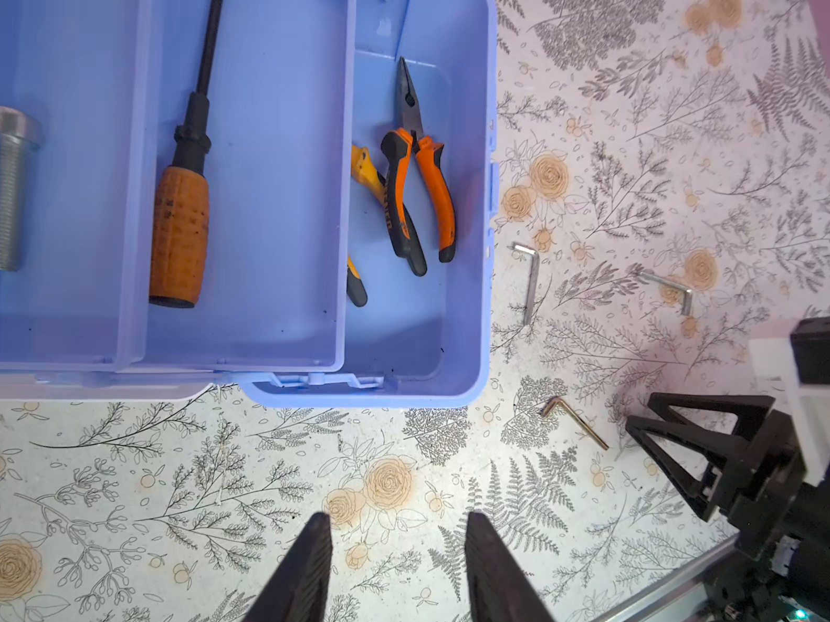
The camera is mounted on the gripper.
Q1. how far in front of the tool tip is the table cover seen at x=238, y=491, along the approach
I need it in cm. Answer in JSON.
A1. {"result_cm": 12.7}

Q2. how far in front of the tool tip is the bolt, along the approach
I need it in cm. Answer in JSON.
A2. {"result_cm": 9.2}

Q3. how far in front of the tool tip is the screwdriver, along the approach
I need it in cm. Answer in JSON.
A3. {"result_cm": 11.4}

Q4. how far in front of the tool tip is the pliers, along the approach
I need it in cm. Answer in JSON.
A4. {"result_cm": 23.4}

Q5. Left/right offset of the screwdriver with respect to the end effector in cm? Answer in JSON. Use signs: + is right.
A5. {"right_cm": -10.5}

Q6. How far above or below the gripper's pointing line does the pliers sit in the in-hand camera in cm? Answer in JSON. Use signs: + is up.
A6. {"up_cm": 5.9}

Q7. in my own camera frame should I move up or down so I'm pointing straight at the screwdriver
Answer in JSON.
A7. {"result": "up"}

